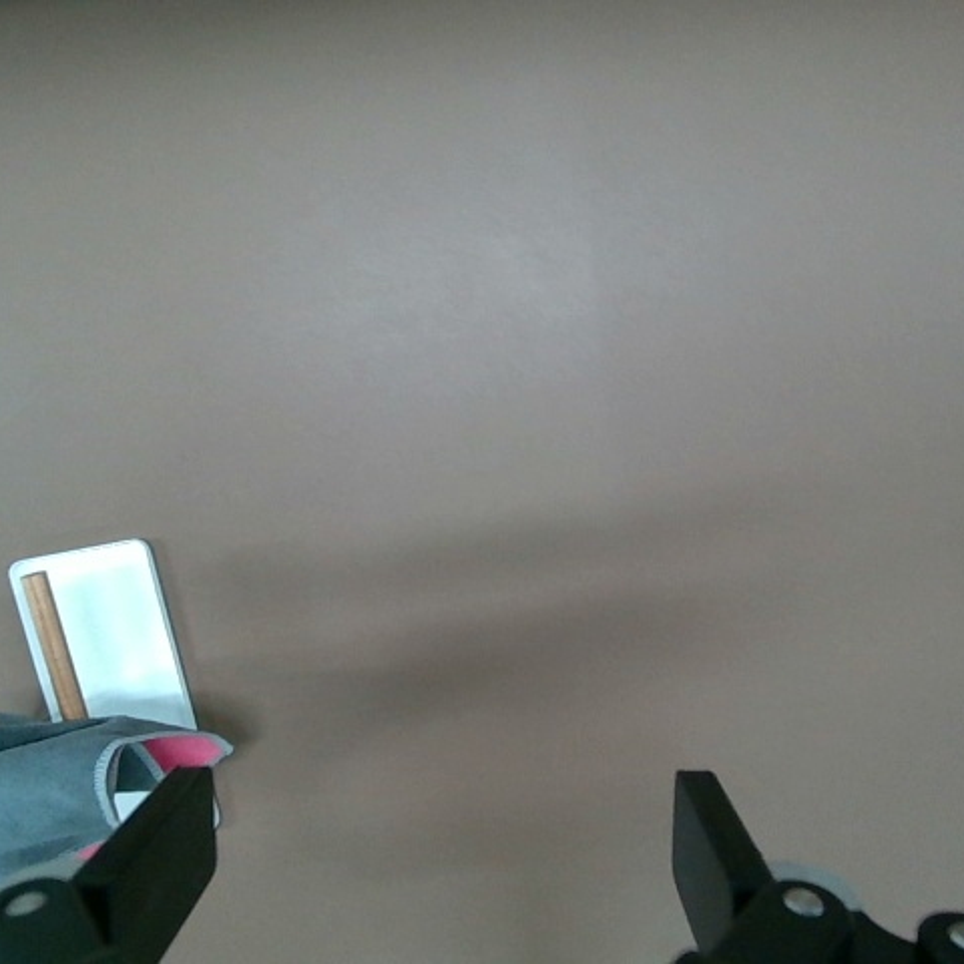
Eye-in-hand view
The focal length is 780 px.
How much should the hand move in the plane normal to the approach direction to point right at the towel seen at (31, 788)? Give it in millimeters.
left by 264 millimeters and down by 137 millimeters

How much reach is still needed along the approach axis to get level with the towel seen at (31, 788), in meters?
0.276 meters

